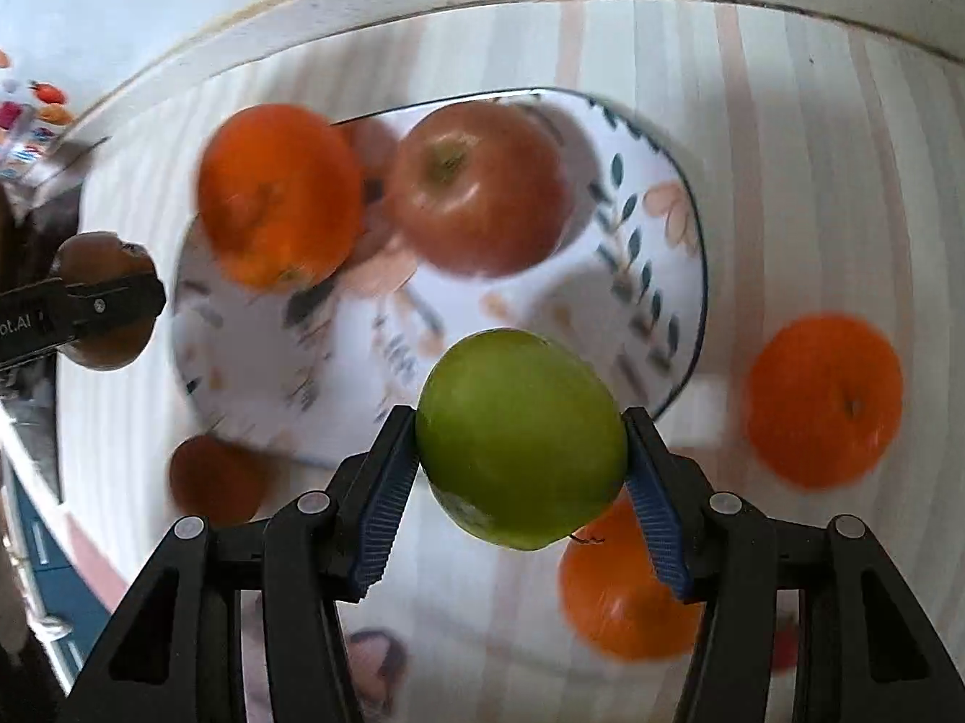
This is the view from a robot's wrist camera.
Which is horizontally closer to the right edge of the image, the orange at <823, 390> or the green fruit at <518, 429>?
The orange

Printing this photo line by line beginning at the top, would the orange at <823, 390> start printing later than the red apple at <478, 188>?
Yes

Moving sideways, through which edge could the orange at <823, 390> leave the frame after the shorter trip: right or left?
Right

